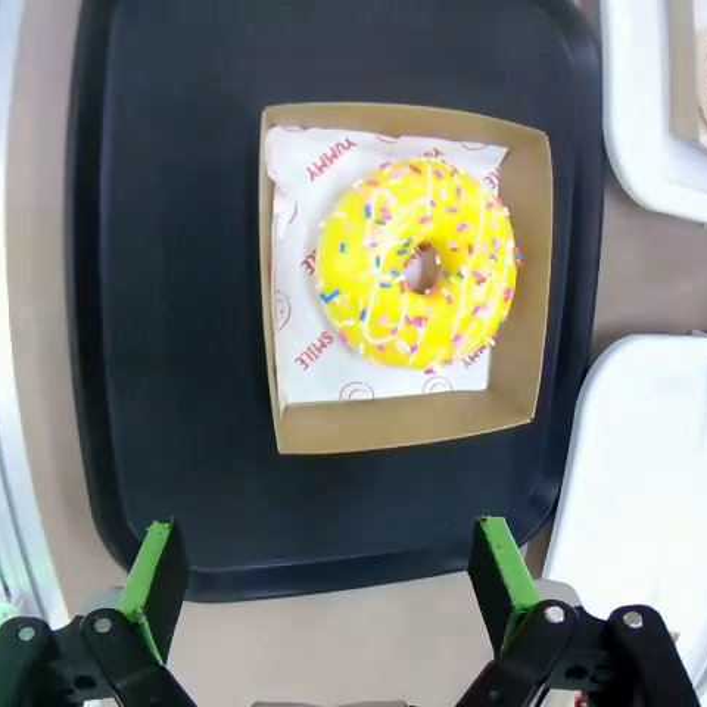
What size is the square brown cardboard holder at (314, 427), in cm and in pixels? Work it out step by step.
Actual span ≈ 15.0 cm
Edges: (405, 106), (405, 445)
Span in the image = 445 - 106 = 339 px
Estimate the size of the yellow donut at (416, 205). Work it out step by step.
Actual span ≈ 8.9 cm
Edges: (419, 159), (419, 368)
Span in the image = 368 - 159 = 209 px
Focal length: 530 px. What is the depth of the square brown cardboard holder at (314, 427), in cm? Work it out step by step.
Depth = focal length · actual span / span in the image = 530 · 15.0 / 339 = 23.5 cm
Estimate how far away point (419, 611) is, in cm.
31.7
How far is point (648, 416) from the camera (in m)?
0.326
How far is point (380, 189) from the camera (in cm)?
20.3
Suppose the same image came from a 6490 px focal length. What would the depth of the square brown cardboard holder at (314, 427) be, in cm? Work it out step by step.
Depth = focal length · actual span / span in the image = 6490 · 15.0 / 339 = 287.2 cm
